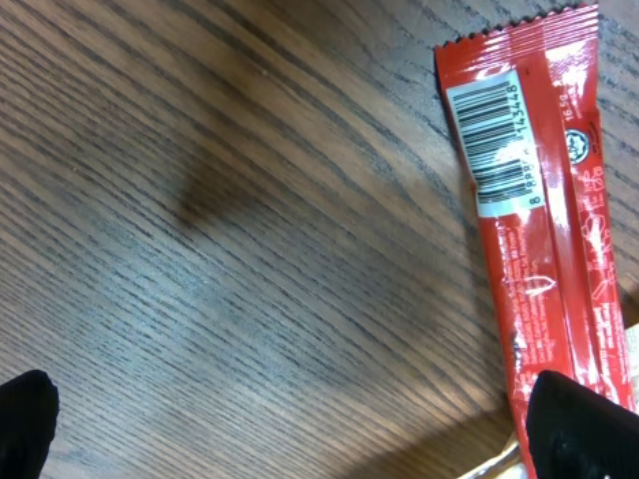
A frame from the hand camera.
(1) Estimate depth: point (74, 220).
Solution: 4.9 in
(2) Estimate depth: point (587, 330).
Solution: 4.7 in
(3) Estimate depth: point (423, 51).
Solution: 4.2 in
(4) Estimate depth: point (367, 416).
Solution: 5.8 in
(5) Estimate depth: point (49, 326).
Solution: 5.4 in
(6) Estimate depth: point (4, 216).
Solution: 4.9 in
